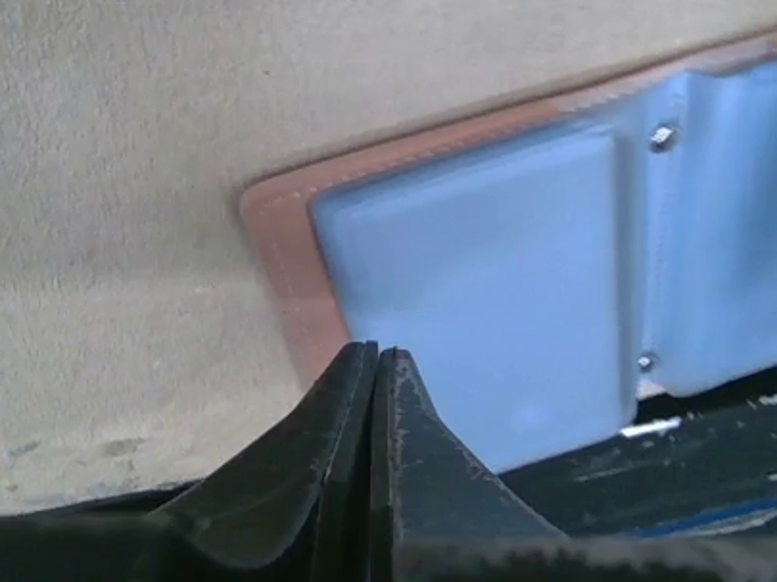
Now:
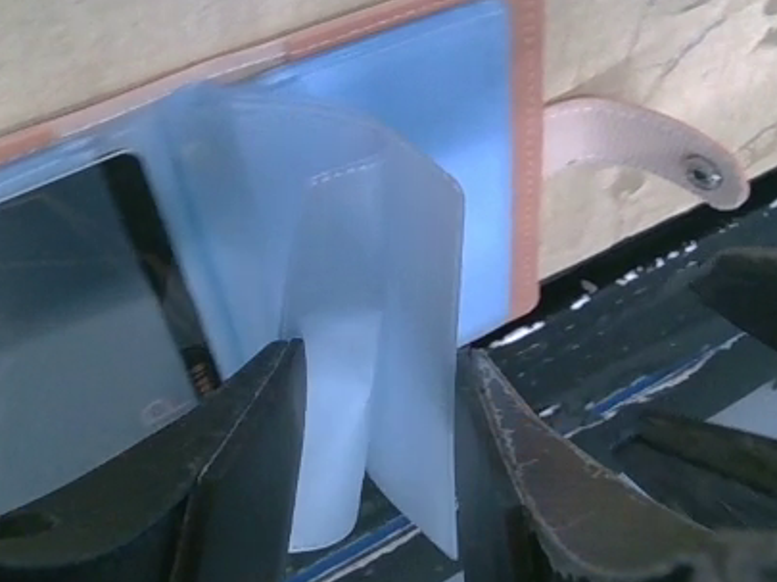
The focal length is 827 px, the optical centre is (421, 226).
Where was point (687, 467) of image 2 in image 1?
moved
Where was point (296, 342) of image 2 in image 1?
moved
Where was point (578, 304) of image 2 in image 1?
out of view
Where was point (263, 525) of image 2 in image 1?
on the gripper
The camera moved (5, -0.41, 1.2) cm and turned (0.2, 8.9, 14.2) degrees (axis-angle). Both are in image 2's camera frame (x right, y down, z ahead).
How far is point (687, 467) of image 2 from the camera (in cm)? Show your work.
Match in image 1: it moved, so can't triangulate
Estimated depth ≈ 11.9 cm
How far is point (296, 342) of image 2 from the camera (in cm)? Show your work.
Match in image 1: it moved, so can't triangulate
Estimated depth ≈ 14.6 cm
